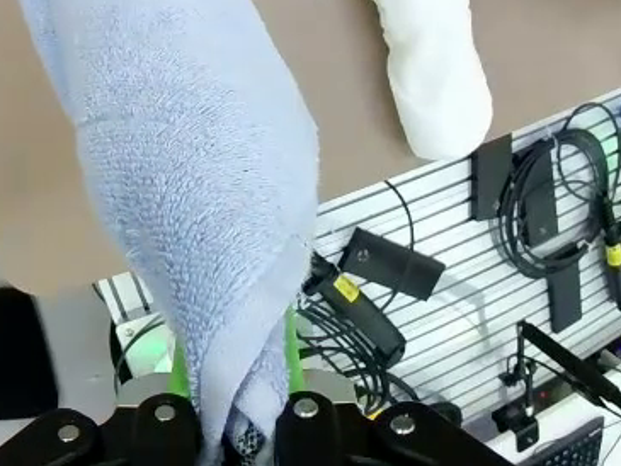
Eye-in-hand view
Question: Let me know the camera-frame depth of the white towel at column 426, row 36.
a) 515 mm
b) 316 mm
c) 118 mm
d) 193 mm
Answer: a

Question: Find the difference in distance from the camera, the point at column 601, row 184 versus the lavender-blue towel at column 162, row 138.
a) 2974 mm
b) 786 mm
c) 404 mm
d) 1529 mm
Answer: b

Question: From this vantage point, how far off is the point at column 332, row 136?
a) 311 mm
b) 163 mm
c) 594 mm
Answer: c

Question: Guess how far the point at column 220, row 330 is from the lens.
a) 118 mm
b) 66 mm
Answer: a

